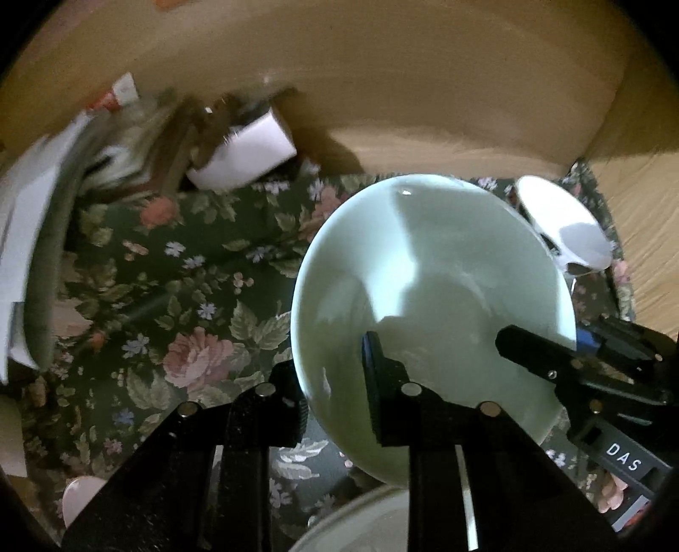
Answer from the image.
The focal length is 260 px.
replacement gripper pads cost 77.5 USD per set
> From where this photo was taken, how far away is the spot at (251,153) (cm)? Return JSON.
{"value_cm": 14.6}
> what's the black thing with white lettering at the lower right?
It's part of a black mechanical gripper, marked DAS.
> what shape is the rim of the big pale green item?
Its rim is round.
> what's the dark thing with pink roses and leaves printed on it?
It's a floral cloth covering the surface.
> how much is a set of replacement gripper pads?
77.5 USD
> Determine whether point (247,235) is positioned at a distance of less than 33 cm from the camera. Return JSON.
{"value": true}
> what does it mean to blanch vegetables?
Boil briefly, then chill in ice water
